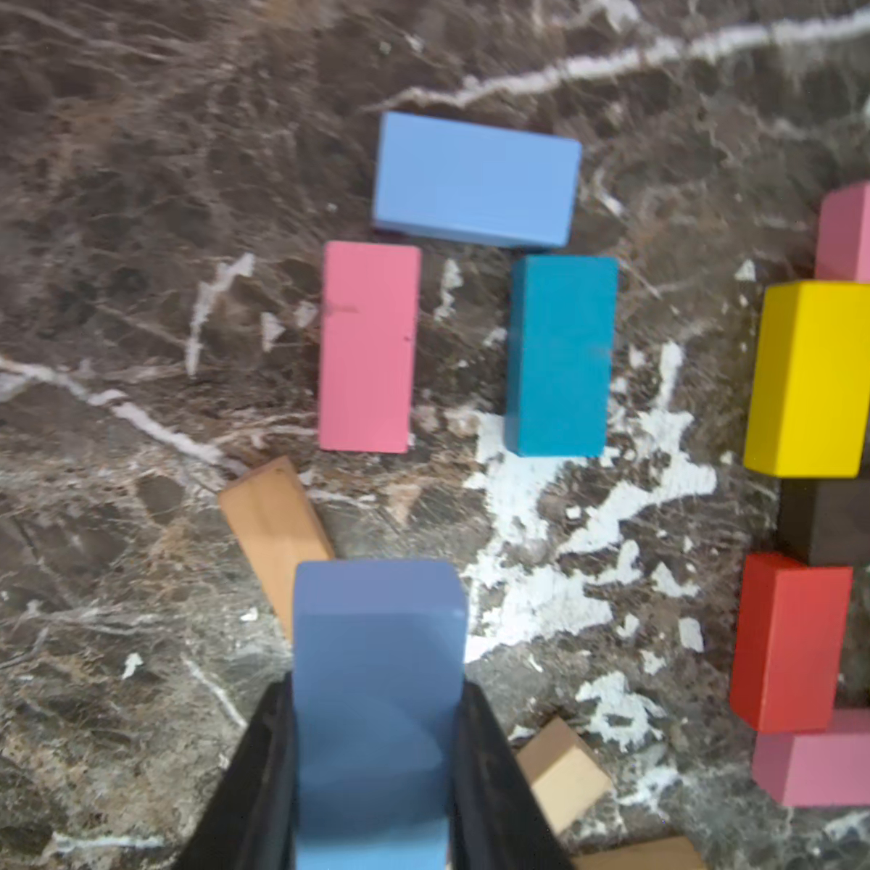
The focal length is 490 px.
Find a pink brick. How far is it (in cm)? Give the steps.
Position in the image: (367, 273)
Edge pixels: (322, 345), (414, 349)
Size in the image = √((414 − 322)² + (349 − 345)²) = 92 px
True size ≈ 2.9 cm
Distance from the camera = focal length × true size ÷ size in the image = 490 × 2.9 ÷ 92 = 15.4 cm
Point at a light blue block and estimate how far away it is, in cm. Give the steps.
Position in the image: (469, 183)
Edge pixels: (377, 170), (574, 197)
Size in the image = √((574 − 377)² + (197 − 170)²) = 199 px
True size ≈ 6.0 cm
Distance from the camera = focal length × true size ÷ size in the image = 490 × 6.0 ÷ 199 = 14.8 cm
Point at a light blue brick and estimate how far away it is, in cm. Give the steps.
Position in the image: (560, 288)
Edge pixels: (509, 353), (610, 359)
Size in the image = √((610 − 509)² + (359 − 353)²) = 101 px
True size ≈ 3.2 cm
Distance from the camera = focal length × true size ÷ size in the image = 490 × 3.2 ÷ 101 = 15.5 cm
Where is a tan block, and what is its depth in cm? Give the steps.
Position in the image: (266, 505)
Edge pixels: (251, 565), (323, 529)
Size in the image = √((323 − 251)² + (565 − 529)²) = 80 px
True size ≈ 2.6 cm
Distance from the camera = focal length × true size ÷ size in the image = 490 × 2.6 ÷ 80 = 15.9 cm
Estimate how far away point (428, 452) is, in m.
0.173
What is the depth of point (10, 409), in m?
0.163
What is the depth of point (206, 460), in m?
0.169
